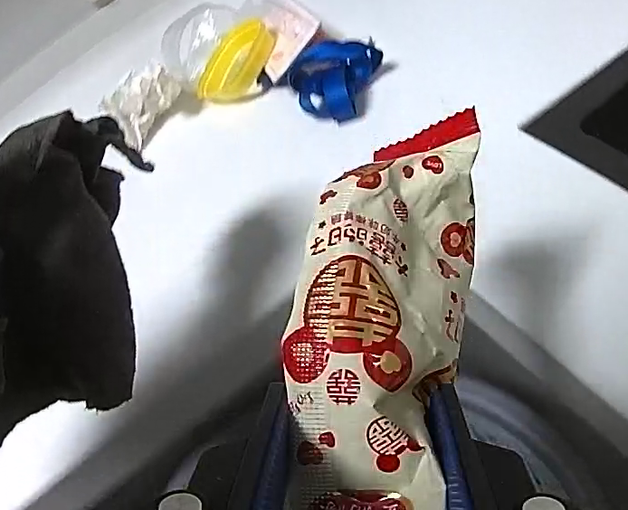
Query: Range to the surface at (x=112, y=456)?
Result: 26.9 centimetres.
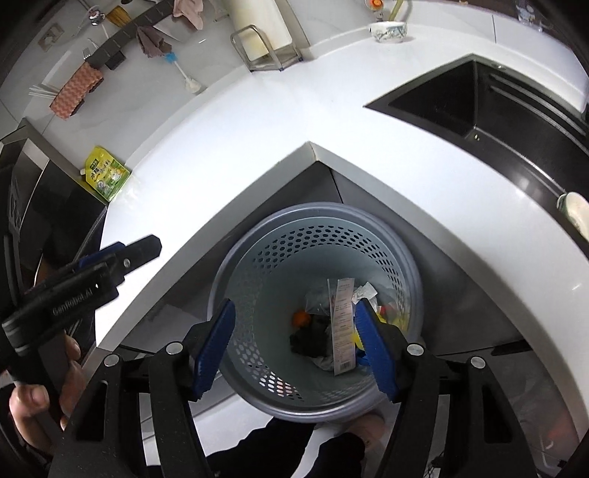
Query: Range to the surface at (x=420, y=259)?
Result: 24.5 centimetres.
